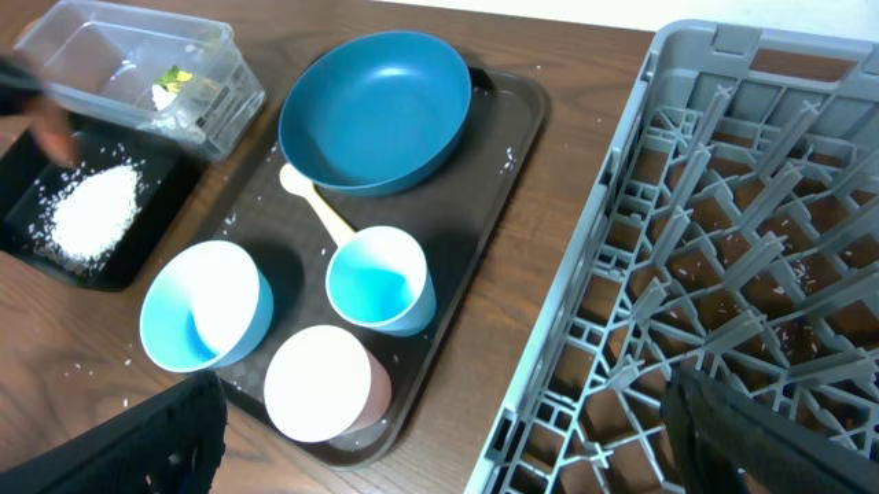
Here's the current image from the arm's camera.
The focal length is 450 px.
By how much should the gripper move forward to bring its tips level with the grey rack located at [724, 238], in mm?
roughly 254 mm
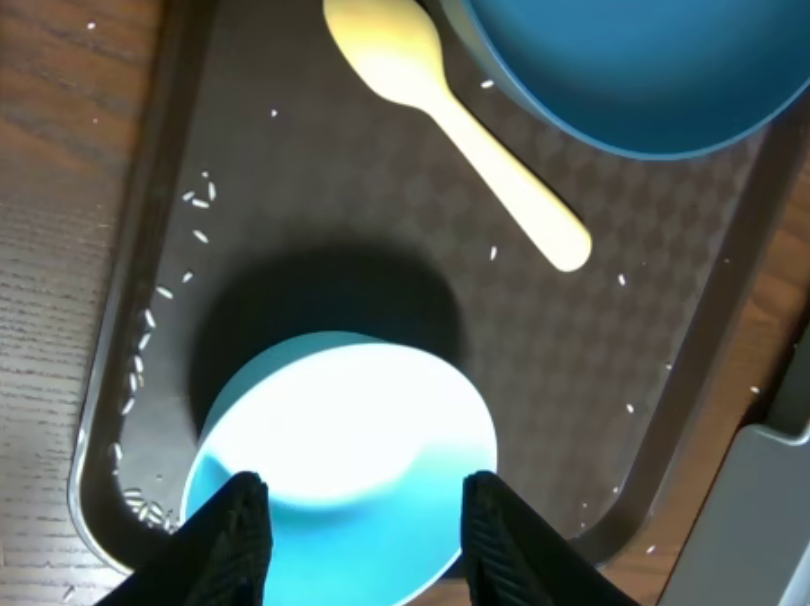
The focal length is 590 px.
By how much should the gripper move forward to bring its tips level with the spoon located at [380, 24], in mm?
roughly 158 mm
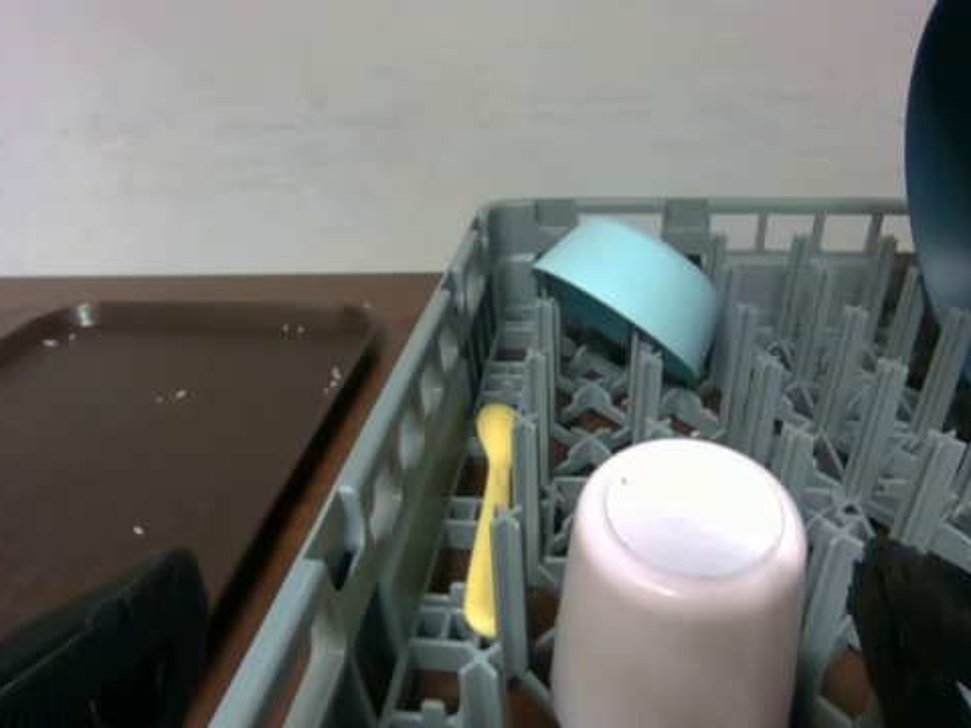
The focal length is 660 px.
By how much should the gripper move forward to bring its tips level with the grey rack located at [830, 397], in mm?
roughly 258 mm
